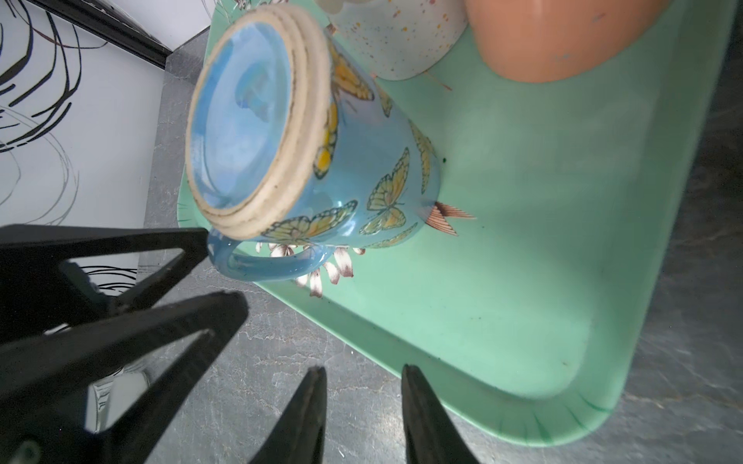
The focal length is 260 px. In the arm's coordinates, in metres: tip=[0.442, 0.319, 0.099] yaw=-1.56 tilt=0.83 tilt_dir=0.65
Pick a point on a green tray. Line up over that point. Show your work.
Green tray: at (512, 306)
Where the gripper would land: (437, 338)
Offset right in the image ≈ 0.043 m
Offset up in the image ≈ 0.020 m
Image right, in the arm's axes = (cos(yaw), sin(yaw)) = (cos(-1.56), sin(-1.56)) = (0.011, -1.000)
Image up, in the arm's axes = (-sin(yaw), cos(yaw)) = (1.000, 0.011)
Move = offset right × image right + offset up × image up = 0.043 × (0.011, -1.000) + 0.020 × (1.000, 0.011) = (0.020, -0.043) m
Goal = tip + move = (0.442, 0.319) + (0.020, -0.043) = (0.462, 0.276) m
Distance to move = √(0.020² + (-0.043)²) = 0.047 m
Lined up to begin with (within 0.02 m)? 0.047 ≥ 0.02, so no
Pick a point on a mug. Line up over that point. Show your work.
Mug: at (313, 166)
Where the gripper would land: (437, 338)
Offset right in the image ≈ 0.002 m
Offset up in the image ≈ 0.065 m
Image right, in the arm's axes = (cos(yaw), sin(yaw)) = (cos(-1.56), sin(-1.56)) = (0.011, -1.000)
Image up, in the arm's axes = (-sin(yaw), cos(yaw)) = (1.000, 0.011)
Move = offset right × image right + offset up × image up = 0.002 × (0.011, -1.000) + 0.065 × (1.000, 0.011) = (0.065, -0.001) m
Goal = tip + move = (0.442, 0.319) + (0.065, -0.001) = (0.507, 0.318) m
Distance to move = √(0.065² + (-0.001)²) = 0.065 m
Lined up to begin with (within 0.02 m)? 0.065 ≥ 0.02, so no
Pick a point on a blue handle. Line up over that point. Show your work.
Blue handle: at (310, 260)
Where the gripper would land: (437, 338)
Offset right in the image ≈ -0.070 m
Offset up in the image ≈ 0.045 m
Image right, in the arm's axes = (cos(yaw), sin(yaw)) = (cos(-1.56), sin(-1.56)) = (0.011, -1.000)
Image up, in the arm's axes = (-sin(yaw), cos(yaw)) = (1.000, 0.011)
Move = offset right × image right + offset up × image up = -0.070 × (0.011, -1.000) + 0.045 × (1.000, 0.011) = (0.044, 0.070) m
Goal = tip + move = (0.442, 0.319) + (0.044, 0.070) = (0.486, 0.389) m
Distance to move = √(0.044² + 0.070²) = 0.083 m
Lined up to begin with (within 0.02 m)? 0.083 ≥ 0.02, so no
